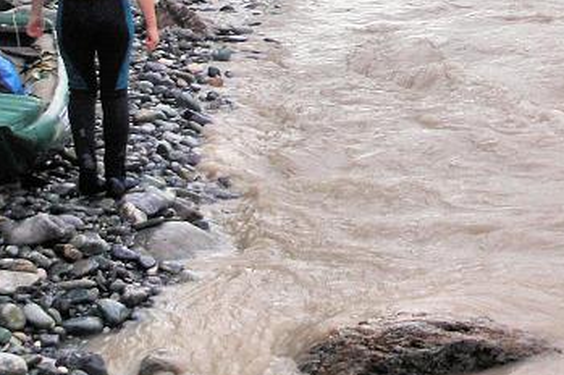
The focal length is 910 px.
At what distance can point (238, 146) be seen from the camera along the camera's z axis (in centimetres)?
702

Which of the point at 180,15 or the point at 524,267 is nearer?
the point at 524,267

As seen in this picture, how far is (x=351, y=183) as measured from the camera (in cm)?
638

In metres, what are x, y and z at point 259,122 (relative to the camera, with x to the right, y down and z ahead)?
(-0.19, -0.55, 7.66)

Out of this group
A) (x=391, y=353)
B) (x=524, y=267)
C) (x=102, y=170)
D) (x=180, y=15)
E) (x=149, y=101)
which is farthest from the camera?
(x=180, y=15)

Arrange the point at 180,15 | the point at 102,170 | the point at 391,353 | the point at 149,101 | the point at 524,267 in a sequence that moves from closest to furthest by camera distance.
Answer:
1. the point at 391,353
2. the point at 524,267
3. the point at 102,170
4. the point at 149,101
5. the point at 180,15

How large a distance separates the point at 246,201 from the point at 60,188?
118 cm

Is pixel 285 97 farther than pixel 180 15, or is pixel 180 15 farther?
pixel 180 15

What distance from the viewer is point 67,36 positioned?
205 inches

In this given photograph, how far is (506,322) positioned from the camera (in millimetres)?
4377

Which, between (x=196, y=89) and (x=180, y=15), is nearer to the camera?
(x=196, y=89)

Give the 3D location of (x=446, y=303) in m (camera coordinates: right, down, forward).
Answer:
(0.82, 0.58, 4.53)

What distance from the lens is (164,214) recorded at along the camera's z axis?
18.1 ft

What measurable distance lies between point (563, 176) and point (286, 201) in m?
1.96

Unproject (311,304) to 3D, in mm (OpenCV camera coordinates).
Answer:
(153, 600, 4740)

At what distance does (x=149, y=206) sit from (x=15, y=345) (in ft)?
5.10

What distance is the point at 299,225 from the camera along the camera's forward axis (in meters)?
5.72

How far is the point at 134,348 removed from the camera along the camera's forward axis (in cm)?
431

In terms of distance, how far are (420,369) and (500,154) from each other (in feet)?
10.3

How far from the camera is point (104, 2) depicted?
5068 mm

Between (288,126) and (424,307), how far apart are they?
3.45 m

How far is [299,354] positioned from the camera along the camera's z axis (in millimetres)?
4260

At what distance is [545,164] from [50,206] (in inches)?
137
